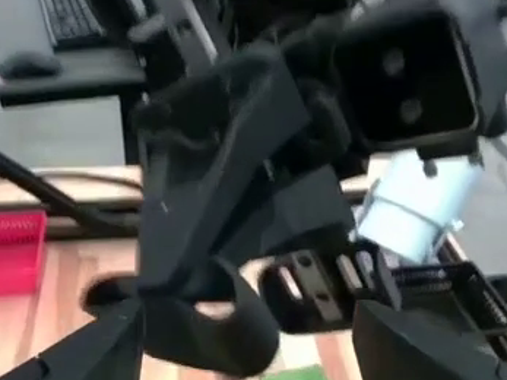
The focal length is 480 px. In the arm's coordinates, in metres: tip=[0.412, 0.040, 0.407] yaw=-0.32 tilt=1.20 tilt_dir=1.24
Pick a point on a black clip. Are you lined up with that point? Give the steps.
Black clip: at (202, 338)
Going straight down, the gripper lands at: (245, 346)
Error right in the picture ~ -0.011 m
Error up in the picture ~ 0.004 m
Picture right, in the arm's axes = (cos(yaw), sin(yaw)) = (cos(-0.32), sin(-0.32)) = (0.949, -0.315)
Picture up, in the arm's axes = (-sin(yaw), cos(yaw)) = (0.315, 0.949)
Move = error right * picture right + error up * picture up = -0.011 * (0.949, -0.315) + 0.004 * (0.315, 0.949) = (-0.009, 0.007) m
Goal = tip + move = (0.412, 0.040) + (-0.009, 0.007) = (0.403, 0.047) m
Distance to move = sqrt((-0.009)**2 + 0.007**2) = 0.011 m
Lined up (within 0.02 m)? 0.011 < 0.02, so yes
